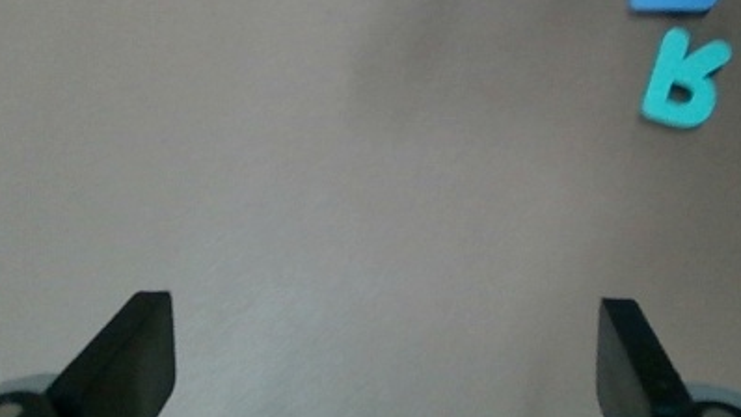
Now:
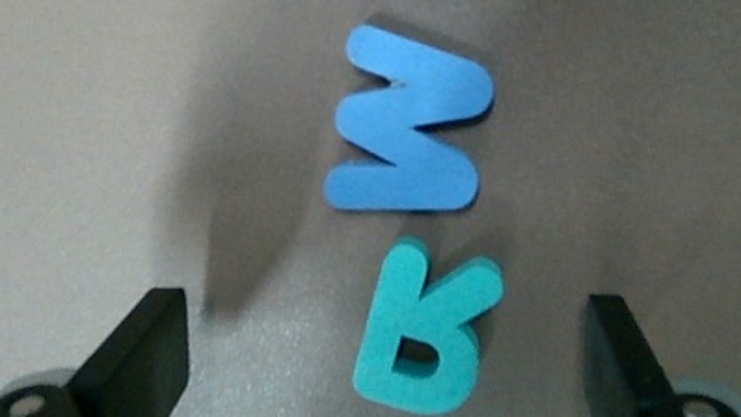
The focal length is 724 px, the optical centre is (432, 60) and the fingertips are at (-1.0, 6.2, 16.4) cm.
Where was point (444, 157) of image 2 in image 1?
out of view
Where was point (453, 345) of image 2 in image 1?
[701, 86]
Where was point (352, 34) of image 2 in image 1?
out of view
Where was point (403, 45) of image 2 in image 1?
out of view
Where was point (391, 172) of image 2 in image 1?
out of view
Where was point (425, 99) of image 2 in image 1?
out of view
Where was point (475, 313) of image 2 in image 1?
[714, 68]
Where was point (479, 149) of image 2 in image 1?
out of view
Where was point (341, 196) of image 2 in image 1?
[639, 3]
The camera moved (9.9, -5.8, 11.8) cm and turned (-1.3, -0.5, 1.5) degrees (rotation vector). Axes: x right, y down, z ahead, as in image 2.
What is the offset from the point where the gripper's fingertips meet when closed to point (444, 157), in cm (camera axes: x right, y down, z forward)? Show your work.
Same point in image 1: out of view, so can't triangulate
Estimated depth ≈ 15.0 cm
Right of the camera = (x − centre x) × depth / focal length = (444 − 432) × 15.0 / 724 = 0.2 cm
Down from the camera = (y − centre y) × depth / focal length = (157 − 60) × 15.0 / 724 = 2.0 cm
Offset = (right, down, depth) − fingertips = (0.2, 2.0, 15.0) − (-1.0, 6.2, 16.4) = (1.2, -4.2, -1.4) cm
If I closed now, would that point be between the fingertips? no
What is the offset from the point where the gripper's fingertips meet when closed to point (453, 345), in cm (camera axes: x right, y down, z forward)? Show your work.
Same point in image 1: (701, 86)
Lens distortion: small
Corrected for the turn = (701, 86) rotated by (1.3, 0.5, -1.5) degrees = (708, 62)
Disparity in y = 62 − 345 = -283 px
Pixels from centre = 62 − 60 = 2 px
Depth = (focal length × move down − pixels from centre × move ahead) / disparity = (724 × (-5.8) − 2 × 11.8) / (-283) = (-4199.2 − 23.6) / (-283) = -4222.8 / (-283) = 14.9 cm
Right of the camera = (x − centre x) × depth / focal length = (453 − 432) × 14.9 / 724 = 0.4 cm
Down from the camera = (y − centre y) × depth / focal length = (345 − 60) × 14.9 / 724 = 5.9 cm
Offset = (right, down, depth) − fingertips = (0.4, 5.9, 14.9) − (-1.0, 6.2, 16.4) = (1.4, -0.3, -1.5) cm
If I closed now, would that point be between the fingertips? yes
